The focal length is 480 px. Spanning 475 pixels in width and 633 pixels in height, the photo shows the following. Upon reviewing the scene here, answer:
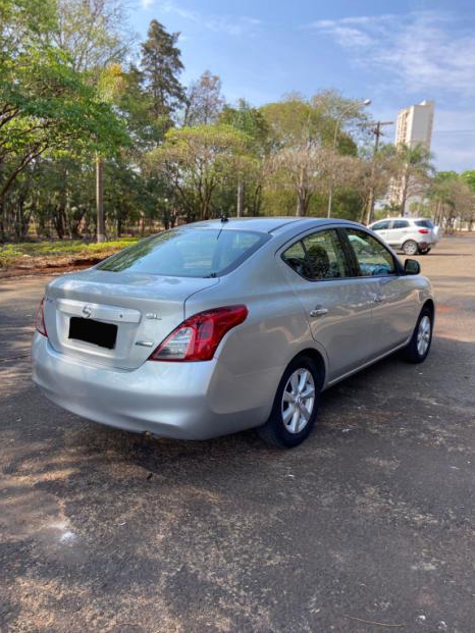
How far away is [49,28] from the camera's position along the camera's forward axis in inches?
519

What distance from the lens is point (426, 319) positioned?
562 centimetres

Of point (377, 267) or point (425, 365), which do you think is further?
point (425, 365)

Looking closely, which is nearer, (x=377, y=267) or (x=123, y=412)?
(x=123, y=412)

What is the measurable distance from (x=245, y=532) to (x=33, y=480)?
137 cm

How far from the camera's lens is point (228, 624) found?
1928mm

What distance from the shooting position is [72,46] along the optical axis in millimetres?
18357

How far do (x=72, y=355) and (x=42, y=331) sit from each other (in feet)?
1.51

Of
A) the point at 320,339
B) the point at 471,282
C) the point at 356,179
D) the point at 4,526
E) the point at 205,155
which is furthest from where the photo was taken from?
the point at 356,179

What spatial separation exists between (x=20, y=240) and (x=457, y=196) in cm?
6075

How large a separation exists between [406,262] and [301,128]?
133 feet

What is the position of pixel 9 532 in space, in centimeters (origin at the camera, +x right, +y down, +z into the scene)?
(-116, 110, 246)

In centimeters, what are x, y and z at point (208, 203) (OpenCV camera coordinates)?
(-205, -798, 3396)

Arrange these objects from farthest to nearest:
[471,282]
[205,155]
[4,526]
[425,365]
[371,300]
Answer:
[205,155], [471,282], [425,365], [371,300], [4,526]

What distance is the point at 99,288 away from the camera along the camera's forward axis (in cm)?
298

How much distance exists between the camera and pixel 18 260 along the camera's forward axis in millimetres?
14999

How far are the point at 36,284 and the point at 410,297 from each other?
866 centimetres

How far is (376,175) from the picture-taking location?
1693 inches

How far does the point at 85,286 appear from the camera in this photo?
10.0 ft

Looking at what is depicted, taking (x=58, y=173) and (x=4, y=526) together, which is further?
(x=58, y=173)

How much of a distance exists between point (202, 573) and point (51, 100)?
13.4 m

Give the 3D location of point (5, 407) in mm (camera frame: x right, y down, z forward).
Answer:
(-1932, 756, 4011)

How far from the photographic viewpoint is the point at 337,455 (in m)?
3.32
